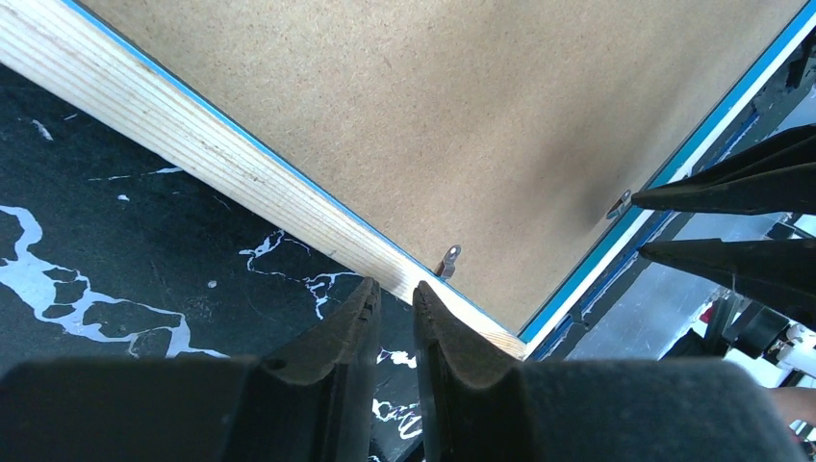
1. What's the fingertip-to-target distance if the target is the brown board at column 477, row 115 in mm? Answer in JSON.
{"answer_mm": 68}
